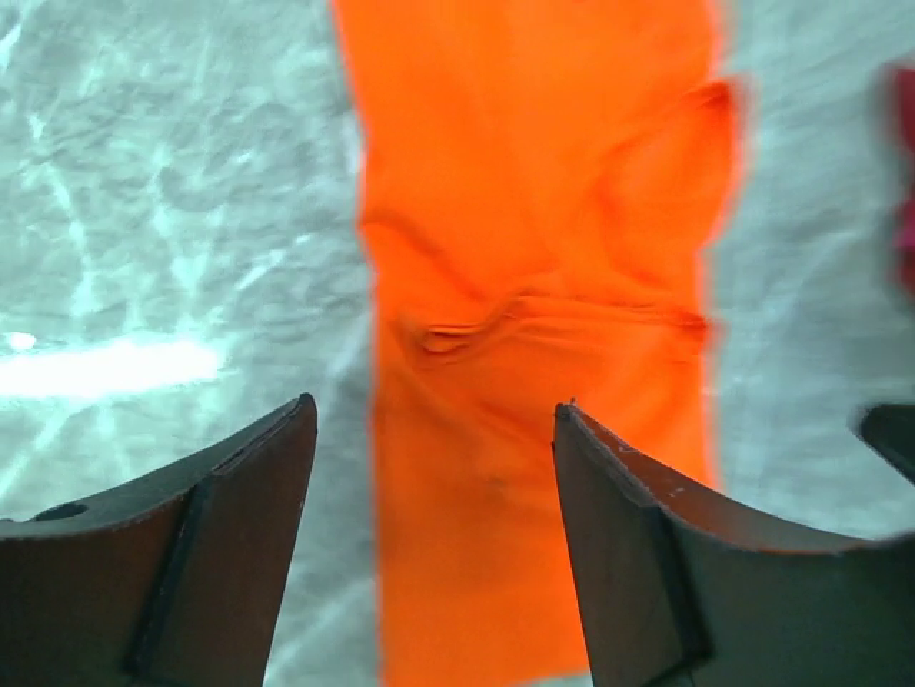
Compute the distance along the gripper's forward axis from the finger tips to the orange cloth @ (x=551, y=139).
Roughly 0.194 meters.
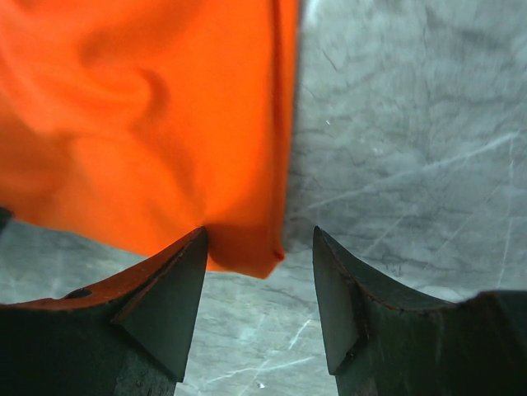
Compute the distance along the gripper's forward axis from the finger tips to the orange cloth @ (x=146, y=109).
Roughly 0.029 meters.
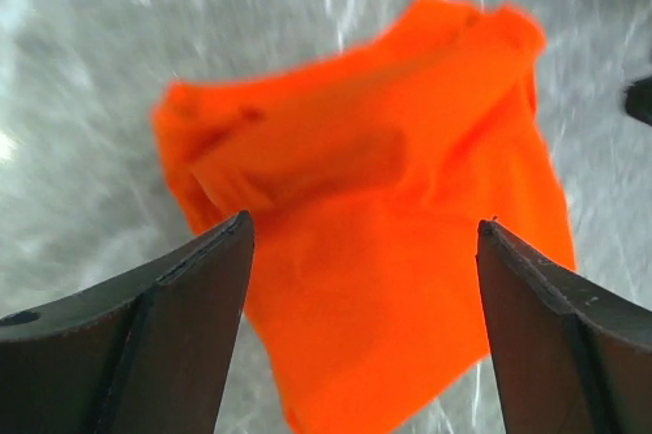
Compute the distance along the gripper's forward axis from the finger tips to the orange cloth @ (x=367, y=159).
Roughly 0.068 meters.
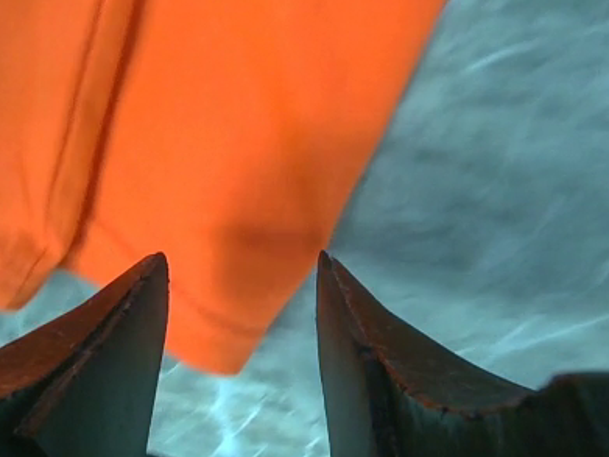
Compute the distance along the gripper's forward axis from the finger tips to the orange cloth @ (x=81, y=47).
Roughly 0.049 meters.
